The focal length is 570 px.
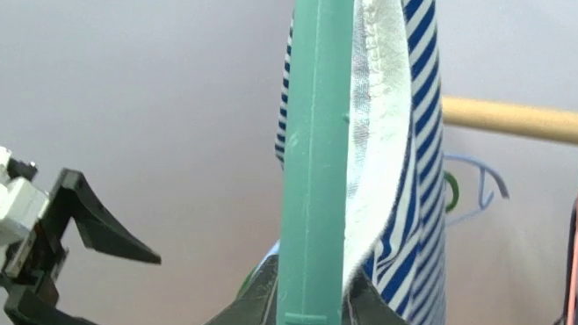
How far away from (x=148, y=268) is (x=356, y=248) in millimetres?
942

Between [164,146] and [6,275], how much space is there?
1.841 feet

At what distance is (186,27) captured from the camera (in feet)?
3.19

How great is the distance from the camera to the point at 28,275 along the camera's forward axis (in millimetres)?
456

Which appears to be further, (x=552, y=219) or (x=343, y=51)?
(x=552, y=219)

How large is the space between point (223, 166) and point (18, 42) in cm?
39.5

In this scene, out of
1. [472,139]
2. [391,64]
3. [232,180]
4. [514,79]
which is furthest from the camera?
[232,180]

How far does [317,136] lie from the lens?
0.345ft

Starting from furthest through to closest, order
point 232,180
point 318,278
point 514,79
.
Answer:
point 232,180 > point 514,79 > point 318,278

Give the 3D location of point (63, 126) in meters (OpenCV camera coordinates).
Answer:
(-0.344, -0.053, 0.885)

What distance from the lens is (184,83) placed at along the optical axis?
98.9 cm

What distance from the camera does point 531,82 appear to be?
81.7 centimetres

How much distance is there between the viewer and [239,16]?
40.48 inches

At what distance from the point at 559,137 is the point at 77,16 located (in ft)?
2.30

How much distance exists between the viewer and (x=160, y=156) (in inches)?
38.86

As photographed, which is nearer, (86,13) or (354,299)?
(354,299)

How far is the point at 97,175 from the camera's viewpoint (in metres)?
0.93

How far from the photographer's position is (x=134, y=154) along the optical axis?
96.0 centimetres

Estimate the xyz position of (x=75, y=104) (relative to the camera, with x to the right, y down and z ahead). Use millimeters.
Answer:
(-328, -87, 890)

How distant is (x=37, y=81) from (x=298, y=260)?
2.789ft

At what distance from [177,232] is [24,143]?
30.3 centimetres

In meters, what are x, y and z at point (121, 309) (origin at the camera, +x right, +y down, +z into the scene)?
(-0.294, 0.260, 0.993)
